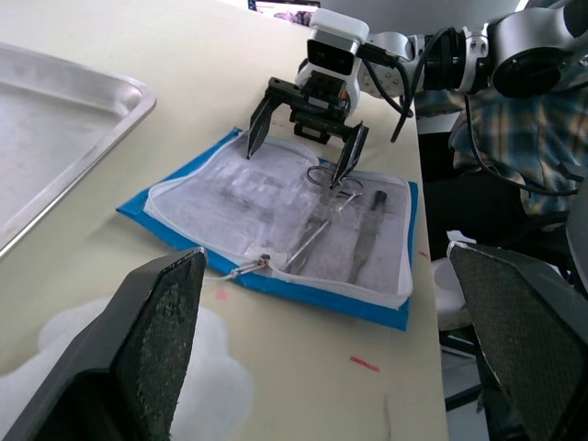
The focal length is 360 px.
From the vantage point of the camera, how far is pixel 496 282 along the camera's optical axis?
0.261 ft

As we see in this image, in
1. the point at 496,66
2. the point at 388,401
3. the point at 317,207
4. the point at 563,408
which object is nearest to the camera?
the point at 563,408

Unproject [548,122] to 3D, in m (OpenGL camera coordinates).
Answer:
(0.370, 0.146, -0.522)

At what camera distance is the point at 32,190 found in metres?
0.233

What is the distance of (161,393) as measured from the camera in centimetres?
7.0

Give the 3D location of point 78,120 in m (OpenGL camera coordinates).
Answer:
(-0.183, 0.086, -0.301)

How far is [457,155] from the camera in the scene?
0.771m

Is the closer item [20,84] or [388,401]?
[388,401]

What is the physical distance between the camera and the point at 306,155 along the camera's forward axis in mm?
332

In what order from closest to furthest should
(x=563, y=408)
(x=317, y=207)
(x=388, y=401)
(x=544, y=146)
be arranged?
(x=563, y=408) < (x=388, y=401) < (x=317, y=207) < (x=544, y=146)

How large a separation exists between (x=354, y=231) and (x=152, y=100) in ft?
0.702

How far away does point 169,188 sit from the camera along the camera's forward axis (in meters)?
0.243

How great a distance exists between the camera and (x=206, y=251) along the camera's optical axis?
0.724ft

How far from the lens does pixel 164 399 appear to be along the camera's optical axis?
7.2 cm

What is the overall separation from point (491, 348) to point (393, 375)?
0.134 metres

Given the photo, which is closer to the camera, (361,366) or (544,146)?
(361,366)

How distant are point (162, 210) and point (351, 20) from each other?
0.690 ft

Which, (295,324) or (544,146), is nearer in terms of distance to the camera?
(295,324)

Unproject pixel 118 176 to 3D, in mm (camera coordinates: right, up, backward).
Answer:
(-130, 33, -264)

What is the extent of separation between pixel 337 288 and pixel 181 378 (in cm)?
14.2

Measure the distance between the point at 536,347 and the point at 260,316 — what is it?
15.9 centimetres

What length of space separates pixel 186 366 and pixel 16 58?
1.166 ft

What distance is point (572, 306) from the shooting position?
6.3 centimetres
